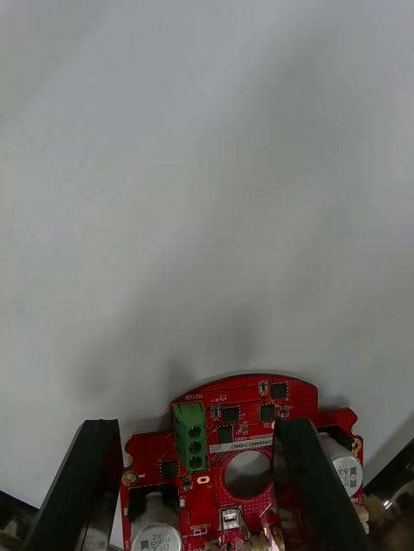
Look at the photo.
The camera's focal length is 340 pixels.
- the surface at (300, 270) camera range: 11.8 cm
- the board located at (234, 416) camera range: 12.2 cm
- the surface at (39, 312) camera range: 10.6 cm
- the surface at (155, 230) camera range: 10.6 cm
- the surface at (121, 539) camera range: 12.9 cm
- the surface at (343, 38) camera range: 10.3 cm
